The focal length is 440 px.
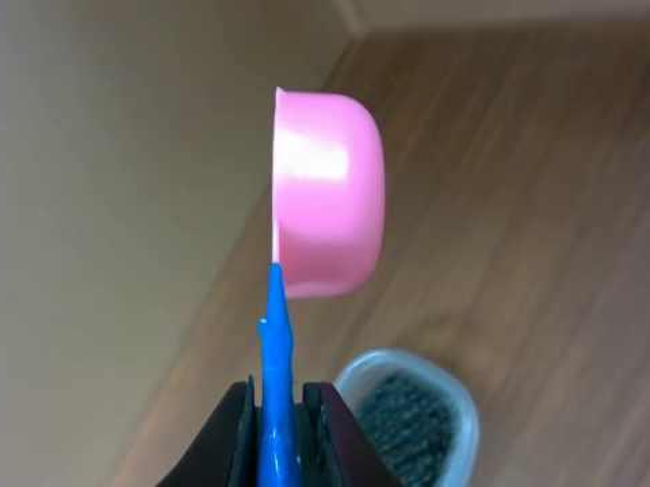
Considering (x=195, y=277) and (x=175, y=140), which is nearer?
(x=175, y=140)

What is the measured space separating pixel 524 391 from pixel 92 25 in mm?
536

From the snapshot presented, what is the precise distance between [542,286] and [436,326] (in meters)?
0.100

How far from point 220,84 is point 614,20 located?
0.436 meters

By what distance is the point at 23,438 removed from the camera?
1.586 feet

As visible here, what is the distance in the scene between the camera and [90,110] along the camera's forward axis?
0.447 metres

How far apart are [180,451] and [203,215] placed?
0.307 metres

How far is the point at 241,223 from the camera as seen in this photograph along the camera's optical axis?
2.091 ft

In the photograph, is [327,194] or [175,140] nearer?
[327,194]

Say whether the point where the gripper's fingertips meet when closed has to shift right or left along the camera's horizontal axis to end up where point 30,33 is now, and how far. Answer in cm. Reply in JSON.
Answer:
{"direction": "left", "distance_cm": 27.3}

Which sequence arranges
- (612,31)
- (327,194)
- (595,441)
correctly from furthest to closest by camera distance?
(612,31) > (595,441) > (327,194)

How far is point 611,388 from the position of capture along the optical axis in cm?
35.0

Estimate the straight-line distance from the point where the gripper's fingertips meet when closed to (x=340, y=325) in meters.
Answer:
0.406

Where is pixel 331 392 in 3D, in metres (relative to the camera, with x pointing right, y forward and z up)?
(0.001, 0.086, -0.029)

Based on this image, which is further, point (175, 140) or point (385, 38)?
point (385, 38)

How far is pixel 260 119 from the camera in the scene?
0.613 m

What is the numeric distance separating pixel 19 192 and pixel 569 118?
1.829 ft

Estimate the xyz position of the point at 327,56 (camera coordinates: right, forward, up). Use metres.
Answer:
(0.002, 0.669, 0.285)

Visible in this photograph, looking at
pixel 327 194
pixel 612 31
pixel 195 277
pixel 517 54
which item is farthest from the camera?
pixel 195 277

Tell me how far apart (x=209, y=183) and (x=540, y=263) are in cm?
39.9

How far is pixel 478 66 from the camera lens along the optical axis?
1.775 ft

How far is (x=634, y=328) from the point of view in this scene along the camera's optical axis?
35.8 cm

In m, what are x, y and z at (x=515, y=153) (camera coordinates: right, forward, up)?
(0.194, 0.470, 0.093)

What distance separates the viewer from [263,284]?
58.5 cm

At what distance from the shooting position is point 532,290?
0.407 meters

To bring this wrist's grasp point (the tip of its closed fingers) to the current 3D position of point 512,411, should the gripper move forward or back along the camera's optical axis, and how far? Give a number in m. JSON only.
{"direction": "forward", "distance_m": 0.282}

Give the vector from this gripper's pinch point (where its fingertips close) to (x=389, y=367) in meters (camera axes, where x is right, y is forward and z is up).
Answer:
(0.064, 0.292, -0.073)
